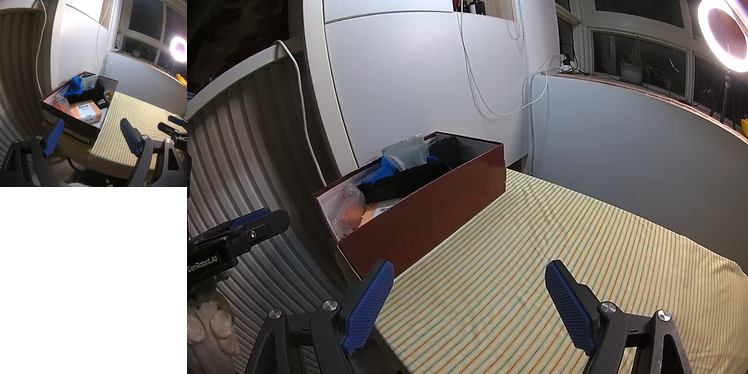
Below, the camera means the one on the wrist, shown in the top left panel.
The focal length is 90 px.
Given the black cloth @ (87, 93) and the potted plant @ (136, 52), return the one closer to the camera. The black cloth
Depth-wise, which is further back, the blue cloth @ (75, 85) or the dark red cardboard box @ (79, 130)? The blue cloth
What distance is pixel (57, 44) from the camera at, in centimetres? 21.3 centimetres
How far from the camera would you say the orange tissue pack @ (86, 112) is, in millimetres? 280 millimetres
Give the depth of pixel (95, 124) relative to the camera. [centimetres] 28.9 centimetres
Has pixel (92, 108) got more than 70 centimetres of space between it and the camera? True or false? False
